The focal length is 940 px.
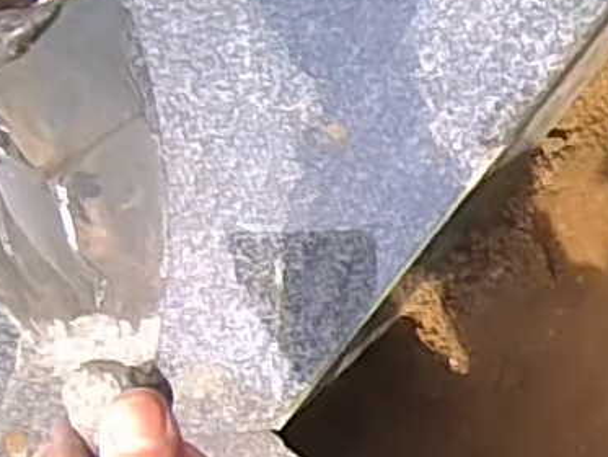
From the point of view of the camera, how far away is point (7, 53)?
234 mm

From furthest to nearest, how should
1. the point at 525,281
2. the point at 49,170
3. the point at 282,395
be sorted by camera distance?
the point at 525,281 > the point at 282,395 > the point at 49,170

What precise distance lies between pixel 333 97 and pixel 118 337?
0.207 meters

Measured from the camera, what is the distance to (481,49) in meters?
0.414

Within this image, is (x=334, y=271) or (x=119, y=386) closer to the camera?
(x=119, y=386)

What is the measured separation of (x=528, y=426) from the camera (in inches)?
19.07

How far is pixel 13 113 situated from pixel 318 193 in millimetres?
193

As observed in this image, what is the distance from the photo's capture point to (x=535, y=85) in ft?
1.336

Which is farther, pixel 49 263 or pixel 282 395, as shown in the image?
pixel 282 395

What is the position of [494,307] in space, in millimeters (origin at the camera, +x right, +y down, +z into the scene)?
(99, 41, 484)

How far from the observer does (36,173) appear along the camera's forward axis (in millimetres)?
243

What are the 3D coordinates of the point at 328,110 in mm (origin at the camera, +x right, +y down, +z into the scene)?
(11, -52, 424)

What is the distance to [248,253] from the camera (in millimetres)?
422

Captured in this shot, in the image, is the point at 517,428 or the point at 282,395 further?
the point at 517,428

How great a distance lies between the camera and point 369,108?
420 mm

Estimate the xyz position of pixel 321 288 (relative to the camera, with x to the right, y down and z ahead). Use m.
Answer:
(0.008, 0.026, 0.411)

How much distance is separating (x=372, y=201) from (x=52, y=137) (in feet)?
0.644

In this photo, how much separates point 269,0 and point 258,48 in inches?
0.86

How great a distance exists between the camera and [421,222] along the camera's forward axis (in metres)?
0.409

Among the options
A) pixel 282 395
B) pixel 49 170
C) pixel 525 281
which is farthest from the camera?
pixel 525 281

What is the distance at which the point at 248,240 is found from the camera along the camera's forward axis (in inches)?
16.62

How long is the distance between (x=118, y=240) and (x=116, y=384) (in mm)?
38

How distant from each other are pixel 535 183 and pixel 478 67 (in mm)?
100
